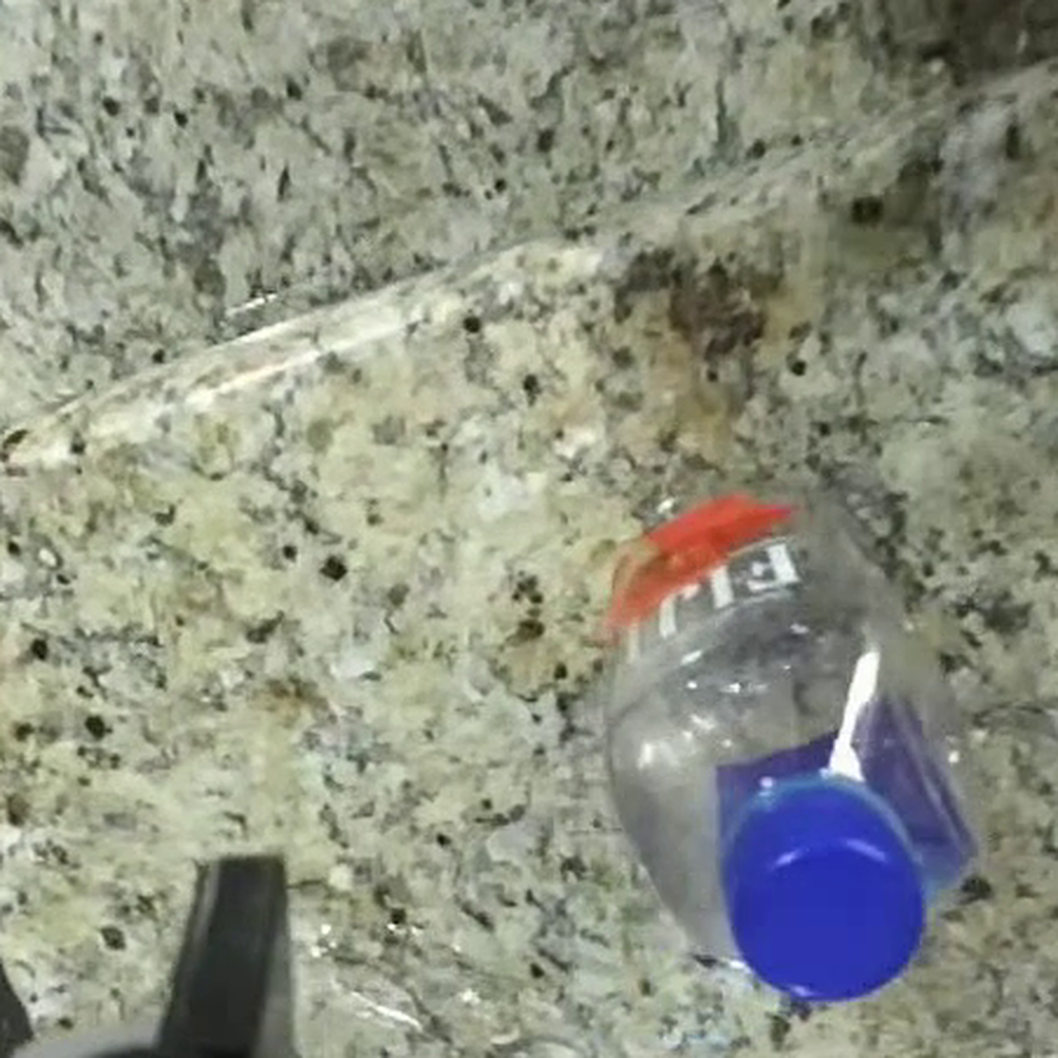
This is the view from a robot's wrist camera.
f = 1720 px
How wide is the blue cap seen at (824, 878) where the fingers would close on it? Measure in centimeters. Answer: About 2.6 cm.
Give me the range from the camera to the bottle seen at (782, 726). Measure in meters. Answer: About 0.288 m.
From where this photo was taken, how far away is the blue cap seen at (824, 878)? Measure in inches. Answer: About 9.2 in.
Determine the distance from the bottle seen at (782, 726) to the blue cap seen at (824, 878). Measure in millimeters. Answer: About 58 mm.
